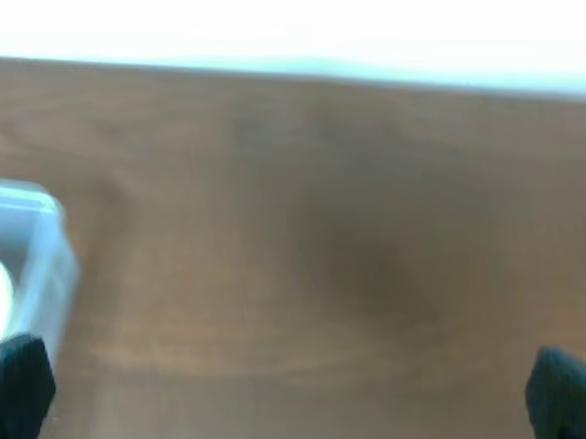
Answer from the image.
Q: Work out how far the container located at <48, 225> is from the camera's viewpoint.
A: about 36.4 cm
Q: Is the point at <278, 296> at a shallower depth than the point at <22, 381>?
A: no
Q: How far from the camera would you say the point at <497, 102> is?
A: about 58.7 cm
